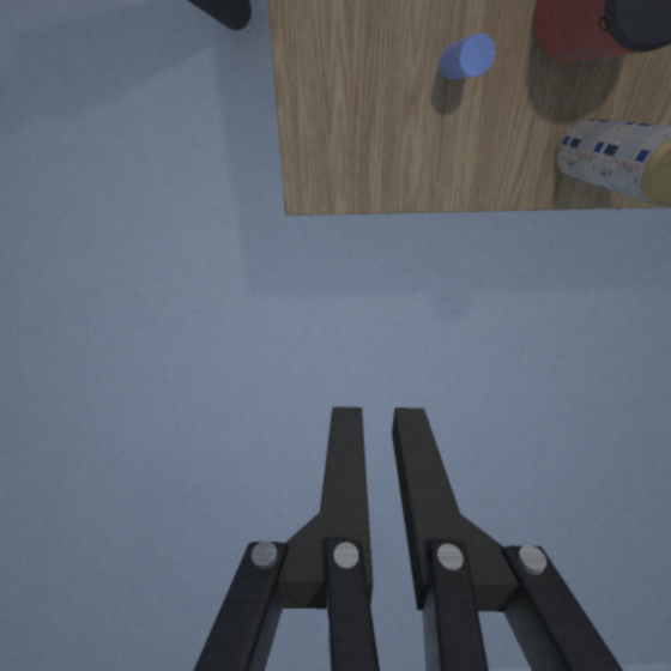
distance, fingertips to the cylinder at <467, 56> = 32 centimeters
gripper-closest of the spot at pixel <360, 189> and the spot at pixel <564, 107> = the spot at pixel <360, 189>
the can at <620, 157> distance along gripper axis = 26 centimeters
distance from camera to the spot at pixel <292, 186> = 41 centimeters
